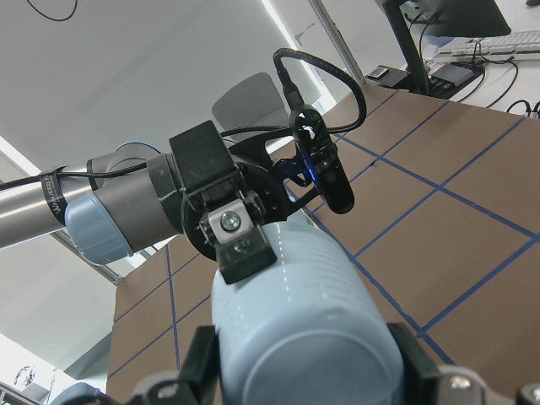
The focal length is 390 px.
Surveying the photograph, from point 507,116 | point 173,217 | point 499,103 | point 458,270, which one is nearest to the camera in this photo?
point 173,217

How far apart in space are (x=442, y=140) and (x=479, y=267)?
400 millimetres

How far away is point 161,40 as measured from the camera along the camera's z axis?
6.911 feet

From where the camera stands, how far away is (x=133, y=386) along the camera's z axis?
3.220 ft

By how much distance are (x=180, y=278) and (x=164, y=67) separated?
4.563 feet

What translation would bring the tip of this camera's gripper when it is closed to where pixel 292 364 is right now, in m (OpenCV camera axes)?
(-0.005, -0.007, -0.036)

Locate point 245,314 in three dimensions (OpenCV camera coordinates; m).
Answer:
(-0.009, 0.039, 0.137)

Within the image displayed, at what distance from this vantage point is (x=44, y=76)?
2.00m

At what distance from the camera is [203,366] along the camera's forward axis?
0.405 feet

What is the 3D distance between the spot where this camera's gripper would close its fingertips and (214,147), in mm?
98

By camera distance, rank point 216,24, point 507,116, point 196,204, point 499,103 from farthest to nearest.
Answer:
point 216,24 > point 499,103 > point 507,116 > point 196,204

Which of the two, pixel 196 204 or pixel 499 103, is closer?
pixel 196 204

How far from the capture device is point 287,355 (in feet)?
0.41

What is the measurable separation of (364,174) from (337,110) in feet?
1.52

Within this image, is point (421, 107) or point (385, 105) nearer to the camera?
point (421, 107)

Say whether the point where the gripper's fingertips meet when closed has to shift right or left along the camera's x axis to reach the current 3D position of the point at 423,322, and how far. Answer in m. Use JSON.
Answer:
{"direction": "right", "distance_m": 0.238}

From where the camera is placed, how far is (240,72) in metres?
2.31

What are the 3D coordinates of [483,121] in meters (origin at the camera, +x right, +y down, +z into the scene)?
(0.492, -0.188, 0.912)

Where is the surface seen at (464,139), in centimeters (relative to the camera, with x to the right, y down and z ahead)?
(44.4, -14.5, 90.4)

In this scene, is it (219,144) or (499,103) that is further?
(499,103)

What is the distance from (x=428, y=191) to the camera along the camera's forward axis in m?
0.85

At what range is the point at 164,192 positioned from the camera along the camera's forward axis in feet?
1.22

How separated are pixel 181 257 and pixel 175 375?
1.25m

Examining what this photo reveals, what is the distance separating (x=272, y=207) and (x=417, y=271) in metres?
0.54

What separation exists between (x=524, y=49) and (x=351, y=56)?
0.58 metres

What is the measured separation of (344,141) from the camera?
1.24 m

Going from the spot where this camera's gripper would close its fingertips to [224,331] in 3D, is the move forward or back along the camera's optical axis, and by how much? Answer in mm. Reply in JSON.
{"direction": "back", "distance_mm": 19}
